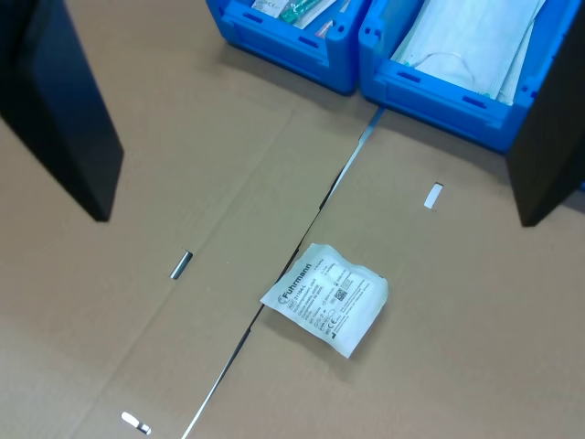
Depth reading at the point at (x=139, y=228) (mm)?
approx. 512 mm

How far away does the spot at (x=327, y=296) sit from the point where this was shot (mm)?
approx. 443 mm

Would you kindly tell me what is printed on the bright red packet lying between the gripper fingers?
The packet lying there is white rather than red, and it has dark printing that includes the name Fuhrmann.

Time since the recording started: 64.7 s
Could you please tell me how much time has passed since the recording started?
64.7 seconds

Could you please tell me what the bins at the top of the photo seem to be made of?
Blue plastic

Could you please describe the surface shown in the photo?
It is a flat, tan surface that looks like cardboard, with a dark and pale seam running across it.

